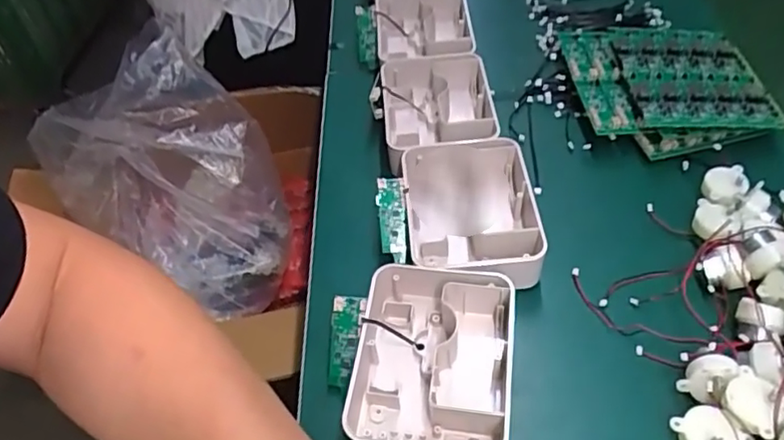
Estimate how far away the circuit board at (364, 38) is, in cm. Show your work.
Edges: (365, 6), (369, 69)
True size ~ 6.9 cm
Size in the image = sqrt((369 - 365)**2 + (69 - 6)**2) = 63 px
Focal length ~ 590 px
Distance from the camera = focal length * true size / size in the image = 590 * 6.9 / 63 = 64.6 cm
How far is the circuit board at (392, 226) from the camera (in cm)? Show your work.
Edges: (390, 178), (394, 262)
True size ~ 6.8 cm
Size in the image = sqrt((394 - 390)**2 + (262 - 178)**2) = 84 px
Distance from the camera = focal length * true size / size in the image = 590 * 6.8 / 84 = 47.8 cm
